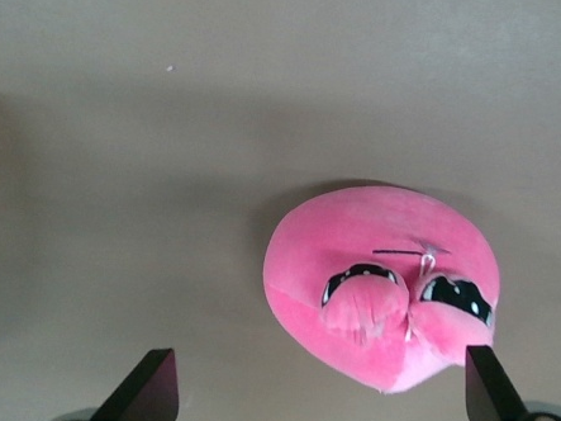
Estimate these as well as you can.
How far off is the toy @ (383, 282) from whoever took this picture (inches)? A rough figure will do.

The depth of the toy @ (383, 282) is 12 in.

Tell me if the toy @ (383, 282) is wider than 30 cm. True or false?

false

